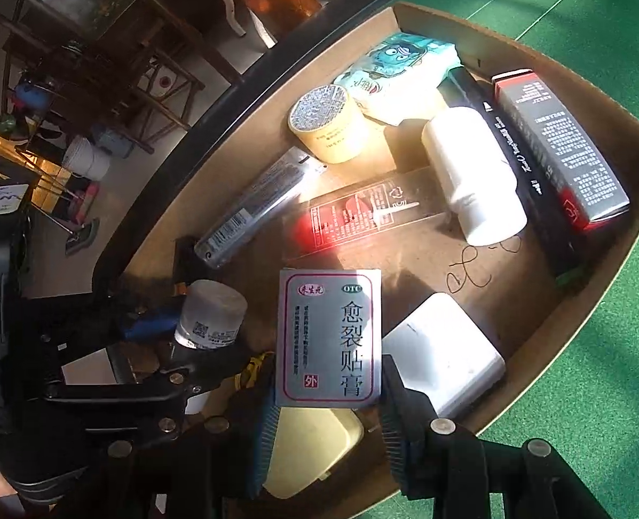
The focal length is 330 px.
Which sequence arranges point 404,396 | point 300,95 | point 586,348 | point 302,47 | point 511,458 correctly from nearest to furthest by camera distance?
point 511,458 < point 404,396 < point 586,348 < point 300,95 < point 302,47

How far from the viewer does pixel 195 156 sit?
0.269 meters

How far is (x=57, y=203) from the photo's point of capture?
7.099 feet

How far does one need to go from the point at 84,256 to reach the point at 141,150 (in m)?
0.872

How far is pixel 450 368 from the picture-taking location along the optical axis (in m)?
0.116

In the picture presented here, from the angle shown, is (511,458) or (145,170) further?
(145,170)

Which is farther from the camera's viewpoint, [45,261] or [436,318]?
[45,261]

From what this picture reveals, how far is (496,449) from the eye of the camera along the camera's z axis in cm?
6.5

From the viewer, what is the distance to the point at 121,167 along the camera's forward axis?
2036mm

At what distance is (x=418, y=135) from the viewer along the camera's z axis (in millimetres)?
177

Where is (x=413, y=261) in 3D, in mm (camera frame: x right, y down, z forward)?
(47, 1, 158)

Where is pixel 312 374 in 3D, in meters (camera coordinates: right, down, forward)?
(-0.002, 0.038, 0.104)

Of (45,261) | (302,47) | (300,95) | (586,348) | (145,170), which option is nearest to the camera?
(586,348)

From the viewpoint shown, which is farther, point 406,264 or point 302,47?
point 302,47

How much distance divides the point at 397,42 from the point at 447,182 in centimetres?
13.1

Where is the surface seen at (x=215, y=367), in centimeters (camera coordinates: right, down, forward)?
(-5.3, 5.4, 15.4)

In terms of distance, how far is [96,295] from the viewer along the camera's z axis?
171 mm

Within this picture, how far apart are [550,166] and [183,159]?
287 millimetres

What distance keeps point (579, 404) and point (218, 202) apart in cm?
25.2

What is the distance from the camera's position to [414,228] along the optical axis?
0.162 meters

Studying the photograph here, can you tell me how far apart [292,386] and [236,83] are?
0.293 metres

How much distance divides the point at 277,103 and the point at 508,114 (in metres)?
0.144

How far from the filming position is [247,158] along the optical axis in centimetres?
21.7
